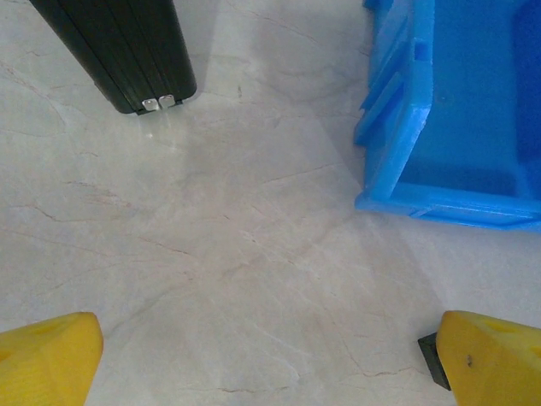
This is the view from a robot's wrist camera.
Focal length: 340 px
Hey, which is nearer the camera, the spot at (238, 98) or the spot at (238, 346)? -> the spot at (238, 346)
Where along the depth axis is the spot at (77, 301), counting from the camera (centimetres)? Don't use digits. -> twenty-four centimetres
Is distance camera to the spot at (70, 264) smaller than 60 centimetres? (yes/no) -> yes
How much distance separates the camera from the spot at (329, 326) (centimetres)? Don't use digits. -> twenty-five centimetres
